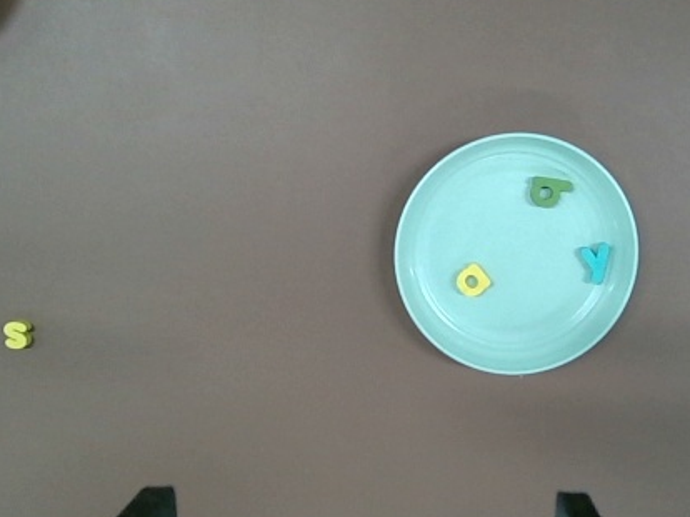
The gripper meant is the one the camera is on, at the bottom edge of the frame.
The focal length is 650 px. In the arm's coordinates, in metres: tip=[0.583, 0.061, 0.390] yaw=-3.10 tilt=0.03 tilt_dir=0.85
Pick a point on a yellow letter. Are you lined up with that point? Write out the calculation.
Yellow letter: pixel (474, 279)
Going straight down, the gripper lands at: (405, 281)
Error right in the image ≈ 0.057 m
Error up in the image ≈ 0.000 m
Image right, in the arm's axes = (cos(yaw), sin(yaw)) = (cos(-3.10), sin(-3.10)) = (-0.999, -0.042)
Image up, in the arm's axes = (-sin(yaw), cos(yaw)) = (0.042, -0.999)
Move = error right · image right + error up · image up = 0.057 · (-0.999, -0.042) + 0.000 · (0.042, -0.999) = (-0.057, -0.002) m
Target = tip + move = (0.583, 0.061) + (-0.057, -0.002) = (0.526, 0.059) m
Length of the move = √((-0.057)² + (-0.002)²) = 0.057 m
Lined up (within 0.02 m)? 0.057 ≥ 0.02, so no
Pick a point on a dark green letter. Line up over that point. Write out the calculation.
Dark green letter: pixel (549, 192)
Going straight down, the gripper lands at: (405, 281)
Error right in the image ≈ 0.119 m
Error up in the image ≈ 0.071 m
Image right, in the arm's axes = (cos(yaw), sin(yaw)) = (cos(-3.10), sin(-3.10)) = (-0.999, -0.042)
Image up, in the arm's axes = (-sin(yaw), cos(yaw)) = (0.042, -0.999)
Move = error right · image right + error up · image up = 0.119 · (-0.999, -0.042) + 0.071 · (0.042, -0.999) = (-0.116, -0.076) m
Target = tip + move = (0.583, 0.061) + (-0.116, -0.076) = (0.467, -0.015) m
Length of the move = √((-0.116)² + (-0.076)²) = 0.139 m
Lined up before moving (within 0.02 m)? 0.139 ≥ 0.02, so no
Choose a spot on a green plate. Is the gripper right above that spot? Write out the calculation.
Green plate: pixel (519, 319)
Going straight down, the gripper lands at: (405, 281)
Error right in the image ≈ 0.096 m
Error up in the image ≈ -0.036 m
Image right, in the arm's axes = (cos(yaw), sin(yaw)) = (cos(-3.10), sin(-3.10)) = (-0.999, -0.042)
Image up, in the arm's axes = (-sin(yaw), cos(yaw)) = (0.042, -0.999)
Move = error right · image right + error up · image up = 0.096 · (-0.999, -0.042) + (-0.036) · (0.042, -0.999) = (-0.097, 0.032) m
Target = tip + move = (0.583, 0.061) + (-0.097, 0.032) = (0.486, 0.093) m
Length of the move = √((-0.097)² + 0.032²) = 0.102 m
Lined up (within 0.02 m)? 0.102 ≥ 0.02, so no
